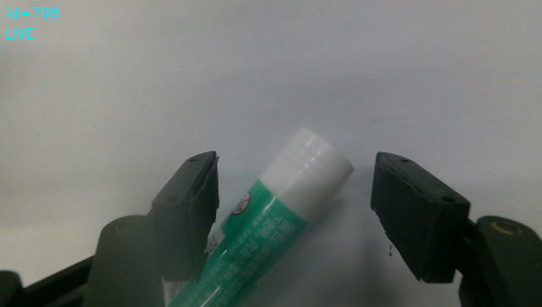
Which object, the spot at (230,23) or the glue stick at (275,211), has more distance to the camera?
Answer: spot at (230,23)
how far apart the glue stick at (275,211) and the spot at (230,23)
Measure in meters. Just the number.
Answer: 0.090
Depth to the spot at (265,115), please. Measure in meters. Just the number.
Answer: 0.122
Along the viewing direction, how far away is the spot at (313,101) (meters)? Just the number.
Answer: 0.120
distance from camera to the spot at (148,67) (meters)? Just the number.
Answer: 0.131
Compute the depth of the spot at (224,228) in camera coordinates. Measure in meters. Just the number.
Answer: 0.087
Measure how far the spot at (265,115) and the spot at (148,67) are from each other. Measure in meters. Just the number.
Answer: 0.061
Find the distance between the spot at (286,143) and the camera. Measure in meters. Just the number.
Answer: 0.119
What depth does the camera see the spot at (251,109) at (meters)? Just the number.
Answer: 0.123
